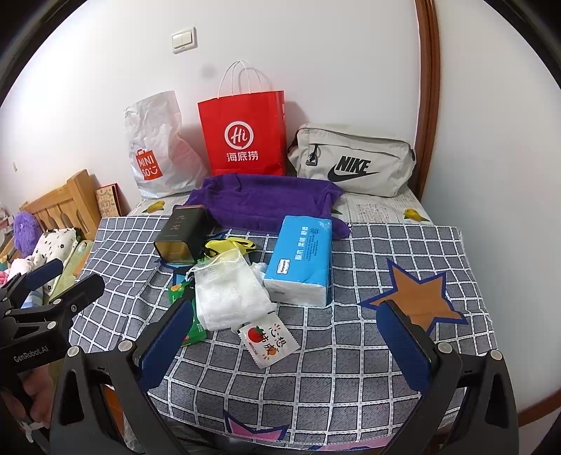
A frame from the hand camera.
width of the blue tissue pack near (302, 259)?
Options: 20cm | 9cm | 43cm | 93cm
9cm

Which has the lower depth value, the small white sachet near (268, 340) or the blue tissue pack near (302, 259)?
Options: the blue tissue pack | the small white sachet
the small white sachet

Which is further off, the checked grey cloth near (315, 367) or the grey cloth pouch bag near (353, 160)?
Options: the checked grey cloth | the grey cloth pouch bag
the grey cloth pouch bag

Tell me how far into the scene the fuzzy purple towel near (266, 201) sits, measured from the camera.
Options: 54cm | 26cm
54cm

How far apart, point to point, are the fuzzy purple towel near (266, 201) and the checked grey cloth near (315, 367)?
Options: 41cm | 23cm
41cm

